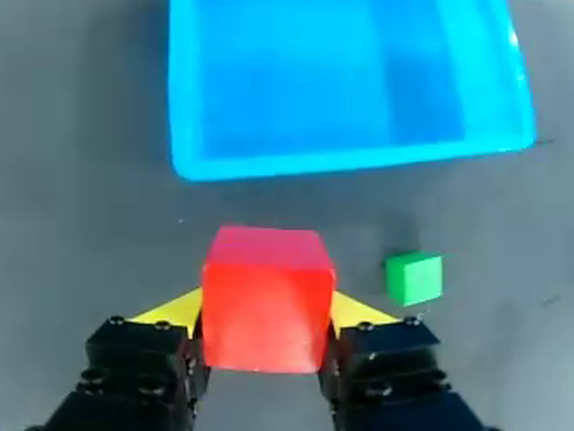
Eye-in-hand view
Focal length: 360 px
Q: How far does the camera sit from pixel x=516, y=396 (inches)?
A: 11.3 inches
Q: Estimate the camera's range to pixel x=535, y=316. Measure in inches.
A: 11.3 inches
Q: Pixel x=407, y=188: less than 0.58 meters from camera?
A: yes
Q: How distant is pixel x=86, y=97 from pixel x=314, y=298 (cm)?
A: 22.8 centimeters
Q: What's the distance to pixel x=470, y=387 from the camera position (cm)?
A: 27.6 centimeters
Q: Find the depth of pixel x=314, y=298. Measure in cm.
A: 9.1 centimeters
